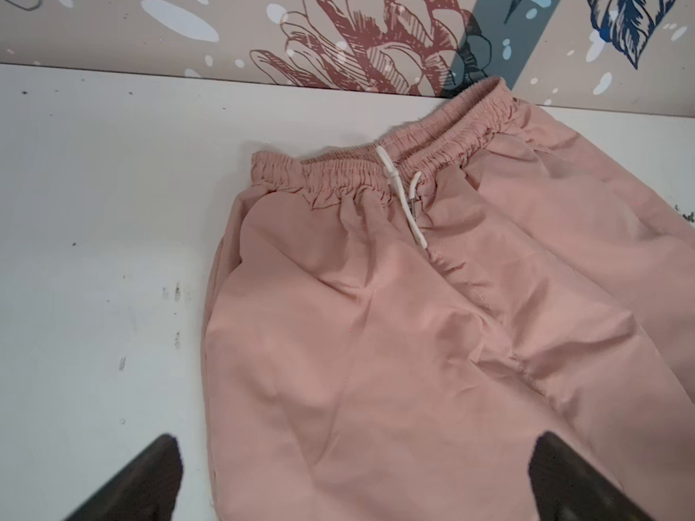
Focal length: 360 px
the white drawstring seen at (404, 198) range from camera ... 341 mm.
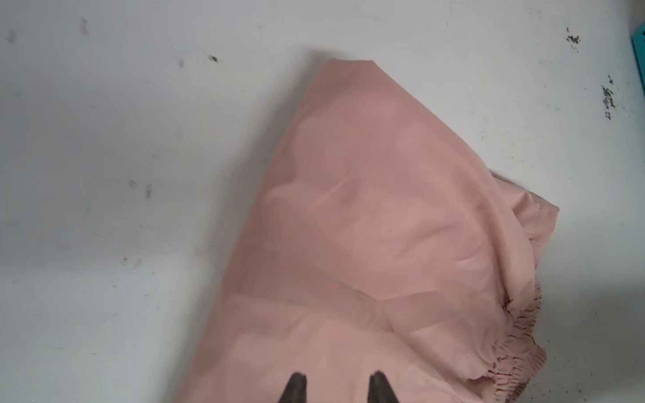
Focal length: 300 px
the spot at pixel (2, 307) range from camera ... 177 mm.
